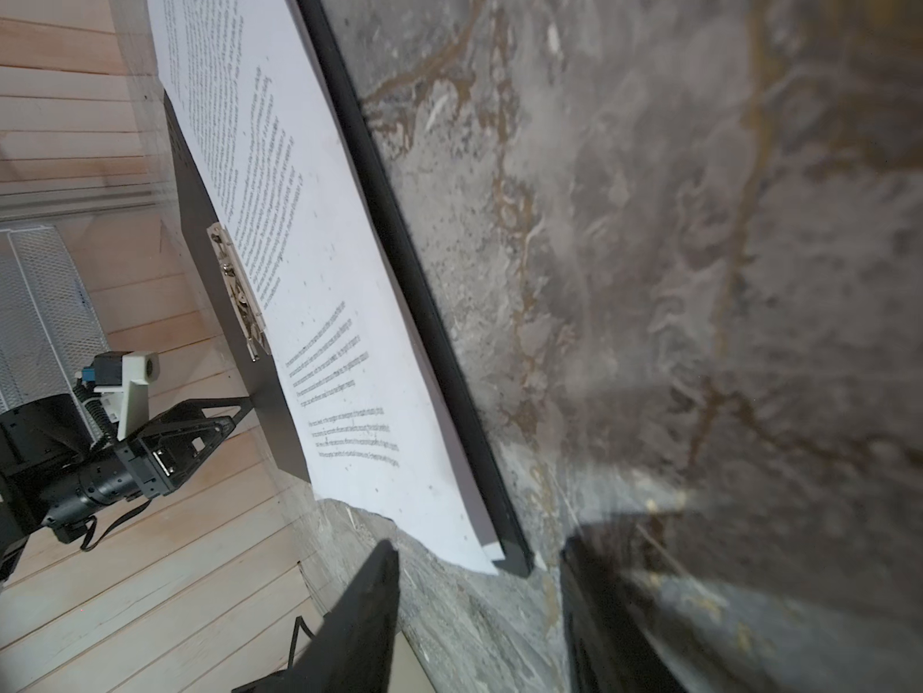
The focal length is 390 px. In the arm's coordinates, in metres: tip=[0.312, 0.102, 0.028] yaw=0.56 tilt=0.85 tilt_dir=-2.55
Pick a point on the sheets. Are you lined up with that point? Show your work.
Sheets: pixel (477, 552)
Going straight down, the gripper lands at: (527, 514)
Error right in the picture ≈ -0.013 m
Error up in the picture ≈ -0.024 m
Picture right, in the arm's axes = (cos(yaw), sin(yaw)) = (cos(0.56), sin(0.56)) = (0.847, 0.531)
Picture up, in the arm's axes = (-sin(yaw), cos(yaw)) = (-0.531, 0.847)
Move = error right × picture right + error up × picture up = -0.013 × (0.847, 0.531) + (-0.024) × (-0.531, 0.847) = (0.002, -0.027) m
Target = tip + move = (0.312, 0.102) + (0.002, -0.027) = (0.314, 0.075) m
Distance to move = √(0.002² + (-0.027)²) = 0.027 m
Lined up (within 0.02 m)? 0.027 ≥ 0.02, so no
